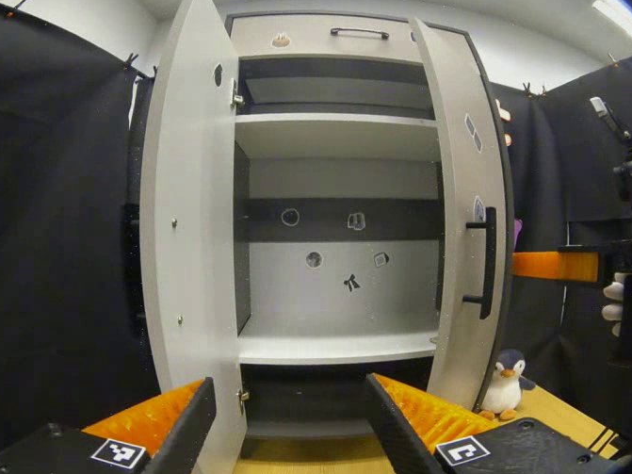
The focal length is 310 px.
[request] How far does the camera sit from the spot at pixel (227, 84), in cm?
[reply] 37.6 centimetres
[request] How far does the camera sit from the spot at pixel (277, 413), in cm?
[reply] 52.8 centimetres
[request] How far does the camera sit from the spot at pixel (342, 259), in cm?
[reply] 71.8 centimetres
